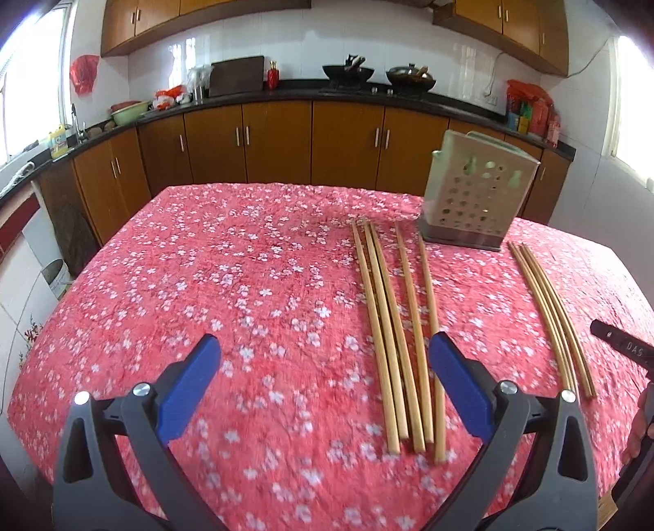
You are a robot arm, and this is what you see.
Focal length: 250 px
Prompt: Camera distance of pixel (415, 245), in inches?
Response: approx. 11.8 in

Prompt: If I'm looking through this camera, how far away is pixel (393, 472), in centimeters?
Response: approx. 11.3 cm

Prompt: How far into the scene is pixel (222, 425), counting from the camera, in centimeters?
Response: approx. 13.2 cm

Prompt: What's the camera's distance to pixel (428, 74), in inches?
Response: approx. 43.1 in

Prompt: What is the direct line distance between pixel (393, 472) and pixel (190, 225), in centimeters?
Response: approx. 35.6 cm

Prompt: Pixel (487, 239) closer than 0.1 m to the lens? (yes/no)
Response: no

